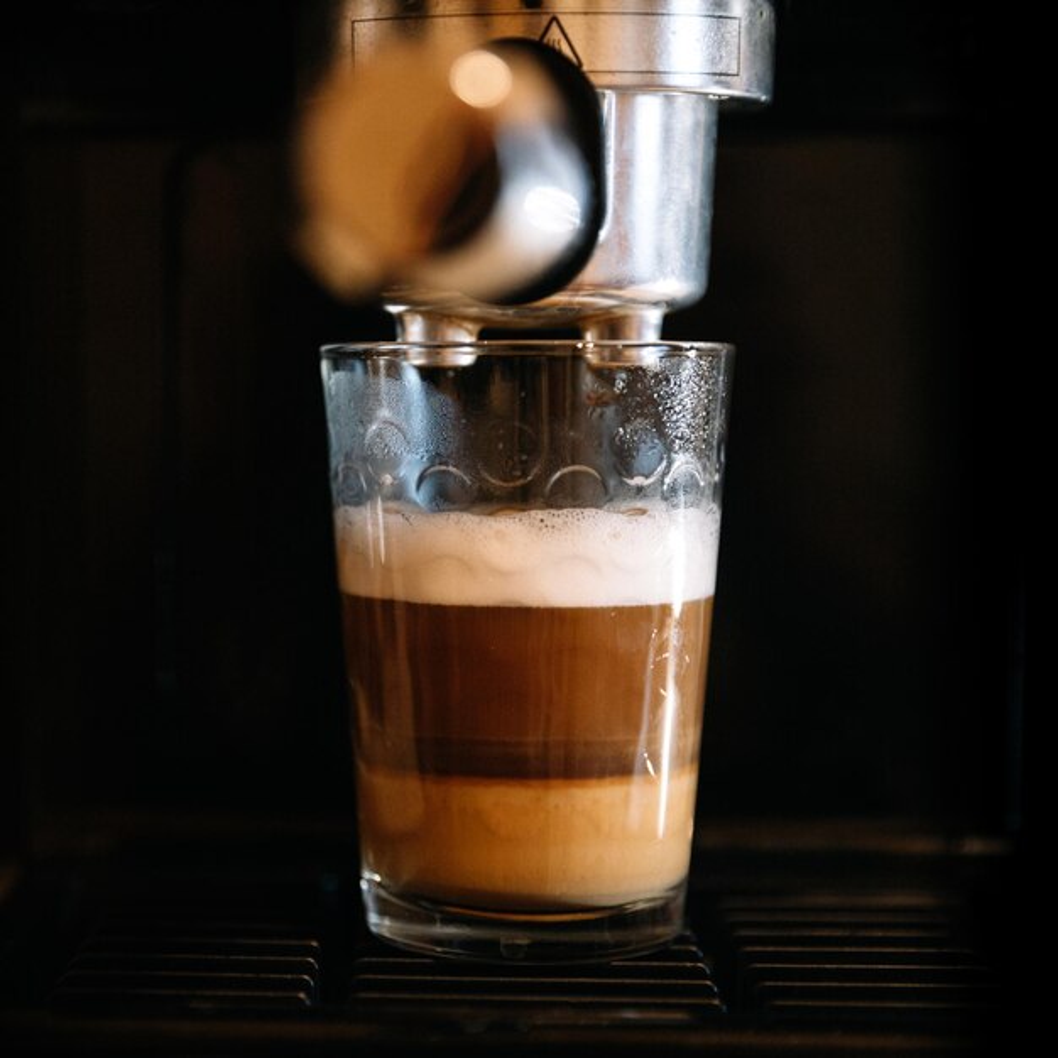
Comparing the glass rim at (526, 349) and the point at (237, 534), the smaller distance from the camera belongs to the glass rim at (526, 349).
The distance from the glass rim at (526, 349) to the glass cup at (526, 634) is 2 in.
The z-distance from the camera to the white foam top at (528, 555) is 17 in.
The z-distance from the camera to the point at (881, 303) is 19 in.
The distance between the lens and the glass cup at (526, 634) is 17 in.
